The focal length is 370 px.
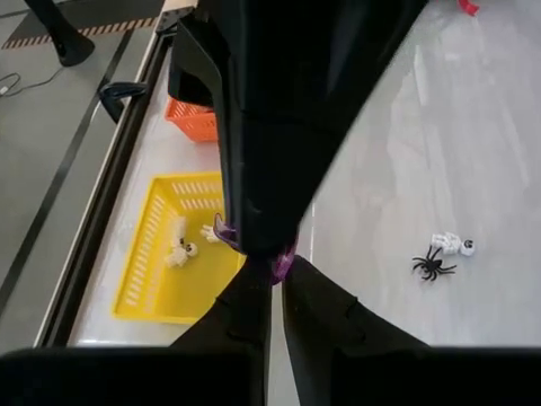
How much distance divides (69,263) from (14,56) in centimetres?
303.9

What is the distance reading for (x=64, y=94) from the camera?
2.211m

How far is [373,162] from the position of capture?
404 mm

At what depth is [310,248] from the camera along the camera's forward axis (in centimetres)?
36.4

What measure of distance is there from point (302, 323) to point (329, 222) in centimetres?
30.2

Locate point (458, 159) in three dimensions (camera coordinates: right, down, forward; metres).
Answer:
(0.189, -0.044, 0.384)

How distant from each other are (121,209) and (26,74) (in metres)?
2.678

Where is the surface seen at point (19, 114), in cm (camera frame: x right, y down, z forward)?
(-159.5, -56.3, 219.3)

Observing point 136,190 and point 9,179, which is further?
point 9,179

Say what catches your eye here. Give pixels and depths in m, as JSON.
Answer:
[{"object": "yellow basket", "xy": [175, 254], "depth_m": 0.379}]

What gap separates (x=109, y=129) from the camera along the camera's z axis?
6.312 ft

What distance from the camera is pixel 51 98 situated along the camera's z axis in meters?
2.210

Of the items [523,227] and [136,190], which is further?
[136,190]

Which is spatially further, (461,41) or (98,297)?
(461,41)

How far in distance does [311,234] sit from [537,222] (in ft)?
0.643

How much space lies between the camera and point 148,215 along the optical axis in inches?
14.45

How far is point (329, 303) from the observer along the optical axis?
2.93 inches

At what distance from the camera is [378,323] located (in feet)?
0.221
